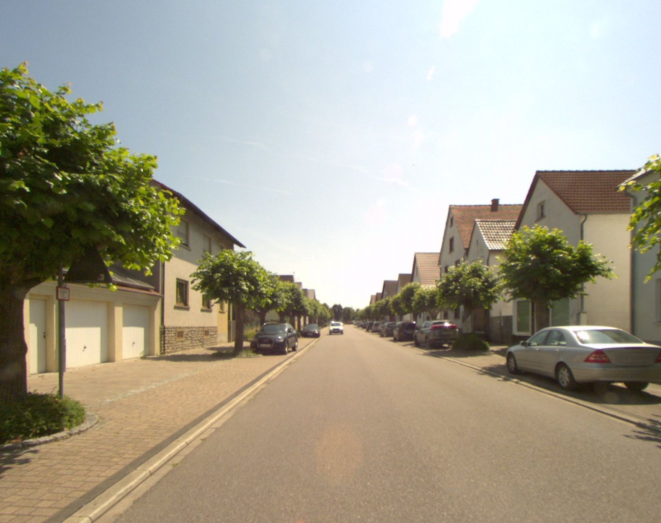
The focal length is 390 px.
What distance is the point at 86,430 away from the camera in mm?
5585

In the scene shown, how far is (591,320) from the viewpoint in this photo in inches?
644

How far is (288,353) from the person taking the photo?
19142 mm

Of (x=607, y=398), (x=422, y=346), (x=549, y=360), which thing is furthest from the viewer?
(x=422, y=346)

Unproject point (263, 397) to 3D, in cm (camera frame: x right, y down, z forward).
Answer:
(-157, 315, 861)

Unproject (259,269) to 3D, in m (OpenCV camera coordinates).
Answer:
(-3.48, 0.50, 19.41)

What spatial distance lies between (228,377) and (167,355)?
7.29 m

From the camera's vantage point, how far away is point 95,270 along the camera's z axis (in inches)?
230

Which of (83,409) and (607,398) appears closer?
(83,409)

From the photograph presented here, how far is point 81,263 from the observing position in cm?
581

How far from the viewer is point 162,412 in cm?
707

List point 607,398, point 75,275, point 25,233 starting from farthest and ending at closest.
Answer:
point 607,398 → point 75,275 → point 25,233

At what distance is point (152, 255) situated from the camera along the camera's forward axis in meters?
6.75

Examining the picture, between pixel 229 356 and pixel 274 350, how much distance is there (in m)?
2.21

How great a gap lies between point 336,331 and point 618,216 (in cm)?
3516

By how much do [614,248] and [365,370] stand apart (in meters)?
12.3

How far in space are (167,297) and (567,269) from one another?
52.2 ft

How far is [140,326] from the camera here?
15798 mm

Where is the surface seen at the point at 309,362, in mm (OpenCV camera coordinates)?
(-944, 4355, 16275)

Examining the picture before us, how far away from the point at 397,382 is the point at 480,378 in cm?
274

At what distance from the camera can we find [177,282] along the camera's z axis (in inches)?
760

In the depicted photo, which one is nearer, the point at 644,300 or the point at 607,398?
the point at 607,398

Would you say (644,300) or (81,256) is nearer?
(81,256)
